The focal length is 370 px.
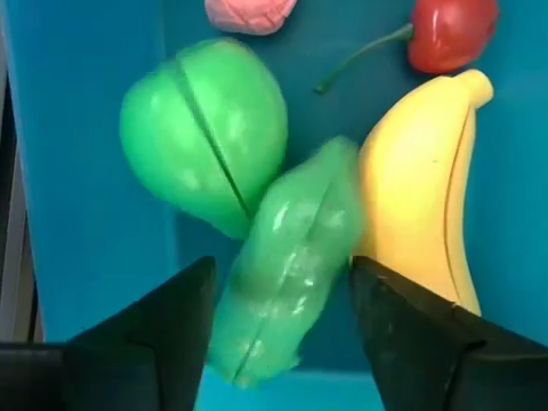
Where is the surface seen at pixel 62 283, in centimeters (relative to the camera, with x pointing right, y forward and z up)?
(-5.3, 8.8, -1.9)

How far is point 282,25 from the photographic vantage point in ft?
0.43

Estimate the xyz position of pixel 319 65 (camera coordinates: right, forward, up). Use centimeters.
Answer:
(1.6, 13.1, 4.9)

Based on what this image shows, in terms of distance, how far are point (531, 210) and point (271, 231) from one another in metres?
0.10

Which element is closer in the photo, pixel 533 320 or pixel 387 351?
pixel 387 351

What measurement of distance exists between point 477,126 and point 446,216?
47mm

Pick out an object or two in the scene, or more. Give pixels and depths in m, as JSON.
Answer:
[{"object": "cherry", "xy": [450, 27], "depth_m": 0.108}, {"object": "cucumber", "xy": [290, 251], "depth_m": 0.101}, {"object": "green pepper", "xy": [203, 130], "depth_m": 0.090}, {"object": "banana", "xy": [420, 206], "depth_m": 0.100}]

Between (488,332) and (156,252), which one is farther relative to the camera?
(156,252)

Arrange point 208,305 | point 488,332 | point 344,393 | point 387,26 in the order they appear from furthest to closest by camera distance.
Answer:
point 344,393 → point 387,26 → point 208,305 → point 488,332

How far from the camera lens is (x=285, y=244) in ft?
0.33

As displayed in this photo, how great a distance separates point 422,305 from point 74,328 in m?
0.08

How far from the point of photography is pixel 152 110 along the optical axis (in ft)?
0.29

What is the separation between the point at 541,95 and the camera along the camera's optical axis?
12.8 centimetres

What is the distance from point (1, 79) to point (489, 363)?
154 mm

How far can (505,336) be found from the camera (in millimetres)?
64

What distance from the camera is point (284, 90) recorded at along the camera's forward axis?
0.13 meters

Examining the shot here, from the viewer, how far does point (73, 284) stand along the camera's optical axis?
0.300ft

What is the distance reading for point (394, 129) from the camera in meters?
0.10
